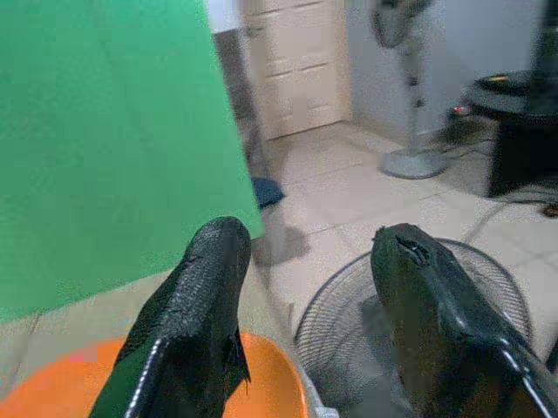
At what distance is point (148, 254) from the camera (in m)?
0.38

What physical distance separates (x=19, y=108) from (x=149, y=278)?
0.20 metres

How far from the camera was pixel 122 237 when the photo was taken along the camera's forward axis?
14.26 inches

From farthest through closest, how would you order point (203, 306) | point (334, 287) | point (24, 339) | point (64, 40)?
point (334, 287), point (24, 339), point (64, 40), point (203, 306)

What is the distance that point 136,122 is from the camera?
0.32m

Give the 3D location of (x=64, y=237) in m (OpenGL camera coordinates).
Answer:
(-0.213, -0.028, -0.346)

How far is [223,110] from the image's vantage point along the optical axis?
0.34 m

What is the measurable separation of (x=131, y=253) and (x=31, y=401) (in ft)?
0.48

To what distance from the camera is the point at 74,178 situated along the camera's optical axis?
0.33m

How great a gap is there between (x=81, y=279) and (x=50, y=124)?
0.16m

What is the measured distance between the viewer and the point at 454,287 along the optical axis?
0.06 metres

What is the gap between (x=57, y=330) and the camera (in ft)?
1.21

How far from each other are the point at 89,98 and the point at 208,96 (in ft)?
0.33

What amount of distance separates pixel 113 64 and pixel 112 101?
3.0cm

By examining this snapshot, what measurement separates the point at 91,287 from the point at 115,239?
0.214 feet

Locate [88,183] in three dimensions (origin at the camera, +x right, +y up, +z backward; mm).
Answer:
(-181, 24, -330)

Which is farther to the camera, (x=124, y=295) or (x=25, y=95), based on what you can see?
(x=124, y=295)

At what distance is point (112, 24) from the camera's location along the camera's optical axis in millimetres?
283

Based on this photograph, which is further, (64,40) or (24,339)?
(24,339)

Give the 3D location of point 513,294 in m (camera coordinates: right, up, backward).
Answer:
(0.384, -0.143, -0.583)

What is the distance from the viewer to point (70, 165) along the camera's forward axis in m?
0.32

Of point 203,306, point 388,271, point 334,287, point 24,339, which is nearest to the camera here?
point 203,306

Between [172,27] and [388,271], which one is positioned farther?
[172,27]
